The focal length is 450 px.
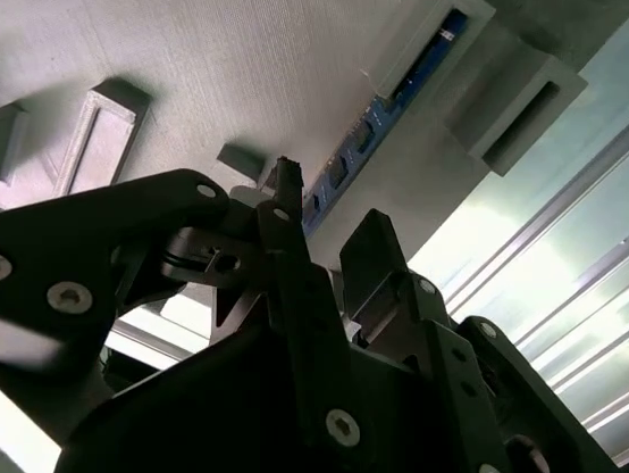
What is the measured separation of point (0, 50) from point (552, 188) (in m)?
0.21

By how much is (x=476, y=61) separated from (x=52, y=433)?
154 mm

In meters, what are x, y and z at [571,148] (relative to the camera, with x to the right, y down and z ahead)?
(0.097, -0.033, 0.172)

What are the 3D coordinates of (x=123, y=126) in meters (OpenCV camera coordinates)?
(-0.066, -0.038, 0.153)

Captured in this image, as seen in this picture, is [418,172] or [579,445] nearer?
[579,445]

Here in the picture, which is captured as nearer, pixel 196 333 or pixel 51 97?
pixel 51 97

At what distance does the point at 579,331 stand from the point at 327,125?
16.0 cm

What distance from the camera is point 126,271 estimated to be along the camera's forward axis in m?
0.10

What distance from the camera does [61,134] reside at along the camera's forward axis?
16.6 cm

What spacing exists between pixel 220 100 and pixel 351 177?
0.182 ft

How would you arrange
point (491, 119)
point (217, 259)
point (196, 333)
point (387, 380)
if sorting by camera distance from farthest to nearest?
1. point (196, 333)
2. point (491, 119)
3. point (217, 259)
4. point (387, 380)

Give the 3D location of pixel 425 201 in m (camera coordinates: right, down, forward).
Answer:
(0.043, -0.014, 0.179)

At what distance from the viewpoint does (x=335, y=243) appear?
0.622 feet

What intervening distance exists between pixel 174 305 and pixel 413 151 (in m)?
0.13

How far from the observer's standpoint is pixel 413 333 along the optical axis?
106 mm

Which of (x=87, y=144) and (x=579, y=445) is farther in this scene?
(x=87, y=144)

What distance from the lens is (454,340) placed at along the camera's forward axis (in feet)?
0.34

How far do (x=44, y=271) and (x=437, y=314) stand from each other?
0.291ft

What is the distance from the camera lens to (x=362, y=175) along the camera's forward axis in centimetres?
17.3

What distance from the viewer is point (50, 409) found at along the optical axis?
6.2 cm

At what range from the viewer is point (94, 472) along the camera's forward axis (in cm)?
5.2

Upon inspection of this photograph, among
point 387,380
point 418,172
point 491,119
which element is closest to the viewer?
point 387,380

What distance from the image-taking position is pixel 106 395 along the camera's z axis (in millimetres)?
67
